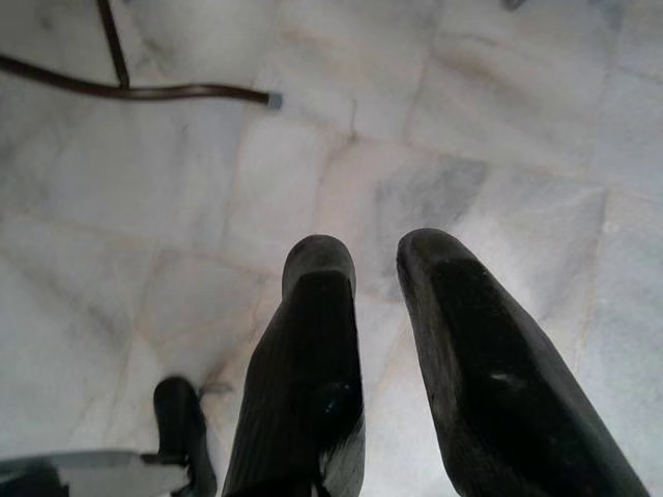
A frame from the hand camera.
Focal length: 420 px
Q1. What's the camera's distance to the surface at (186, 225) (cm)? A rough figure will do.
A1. ~66 cm.

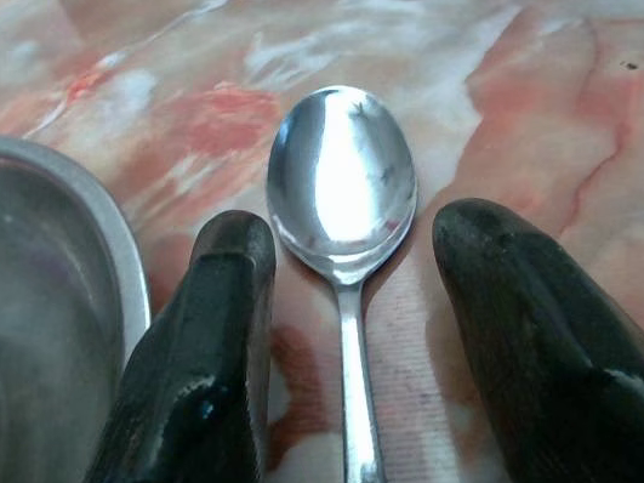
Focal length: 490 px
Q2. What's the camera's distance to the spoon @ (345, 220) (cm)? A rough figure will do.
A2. ~12 cm.

